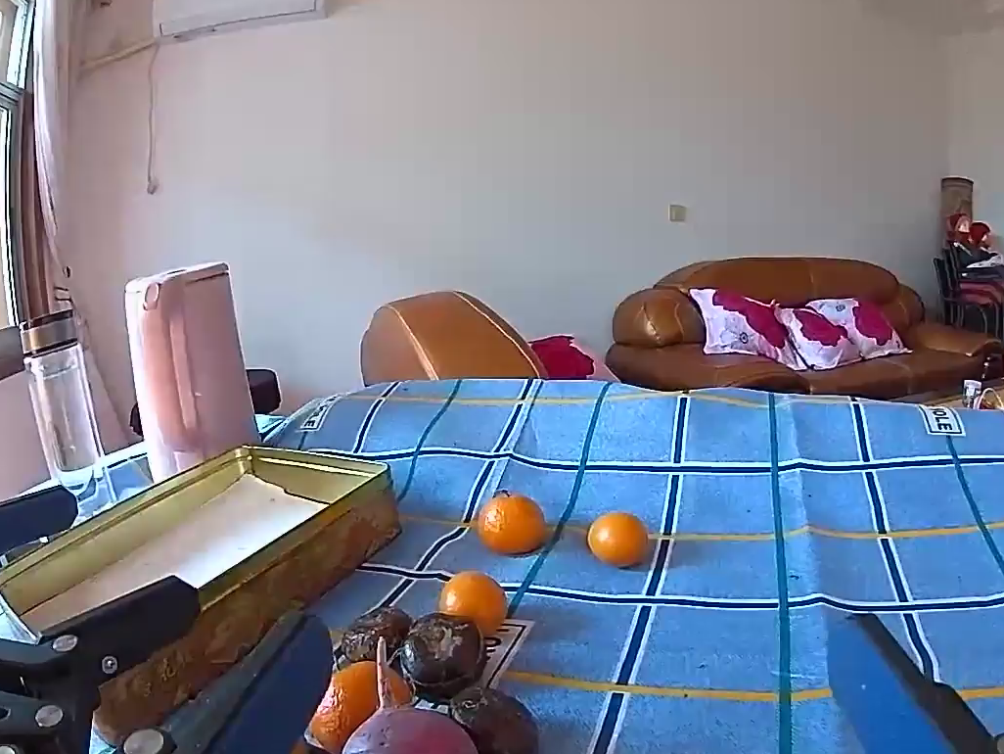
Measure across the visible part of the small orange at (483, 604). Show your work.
Actual size ≈ 3.7 cm
Edge pixels: (445, 584), (505, 615)
Size in the image = sqrt((505 - 445)^2 + (615 - 584)^2) = 68 px
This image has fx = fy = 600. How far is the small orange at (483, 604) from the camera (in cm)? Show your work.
Depth = focal length * actual size / size in the image = 600 * 3.7 / 68 = 32.6 cm
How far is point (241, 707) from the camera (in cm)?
7.2
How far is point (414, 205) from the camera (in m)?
2.454
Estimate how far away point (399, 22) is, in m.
2.136
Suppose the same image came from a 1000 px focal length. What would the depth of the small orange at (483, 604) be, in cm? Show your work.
Depth = focal length * actual size / size in the image = 1000 * 3.7 / 68 = 54.4 cm
